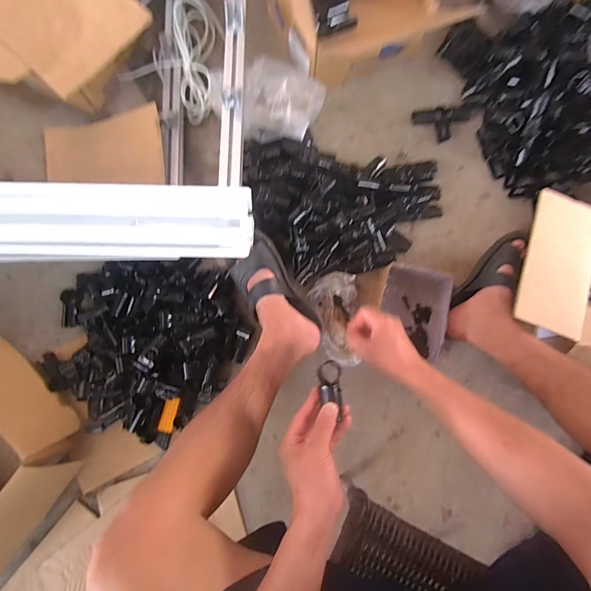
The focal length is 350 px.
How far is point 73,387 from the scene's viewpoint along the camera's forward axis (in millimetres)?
744

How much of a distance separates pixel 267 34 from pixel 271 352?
2.865 feet

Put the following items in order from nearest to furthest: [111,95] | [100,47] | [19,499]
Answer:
1. [19,499]
2. [100,47]
3. [111,95]

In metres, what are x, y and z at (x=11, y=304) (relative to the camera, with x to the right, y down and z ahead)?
(-0.634, 0.021, 0.773)

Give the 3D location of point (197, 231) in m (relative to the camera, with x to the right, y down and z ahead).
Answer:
(-0.175, -0.115, 0.619)

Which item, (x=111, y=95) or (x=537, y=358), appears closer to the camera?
(x=537, y=358)

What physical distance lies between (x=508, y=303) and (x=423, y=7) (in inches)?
27.89

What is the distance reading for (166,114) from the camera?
80.5 cm

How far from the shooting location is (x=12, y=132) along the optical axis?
0.90 metres

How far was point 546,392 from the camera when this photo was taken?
567mm

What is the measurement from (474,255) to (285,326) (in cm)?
47.0

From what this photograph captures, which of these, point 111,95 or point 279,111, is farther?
point 111,95

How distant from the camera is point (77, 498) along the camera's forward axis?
2.443 feet

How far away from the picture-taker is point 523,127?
74.5 cm

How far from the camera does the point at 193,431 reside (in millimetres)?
518

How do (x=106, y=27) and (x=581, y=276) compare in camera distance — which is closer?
(x=581, y=276)

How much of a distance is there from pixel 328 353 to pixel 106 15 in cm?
88.8

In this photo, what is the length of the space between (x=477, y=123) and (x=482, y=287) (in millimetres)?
419

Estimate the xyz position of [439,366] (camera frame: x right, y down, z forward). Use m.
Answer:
(0.321, 0.158, 0.773)

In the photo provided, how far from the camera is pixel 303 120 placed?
800 millimetres

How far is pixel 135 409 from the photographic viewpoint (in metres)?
0.71

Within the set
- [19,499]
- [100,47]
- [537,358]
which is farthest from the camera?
[100,47]

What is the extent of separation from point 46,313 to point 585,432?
1027 millimetres
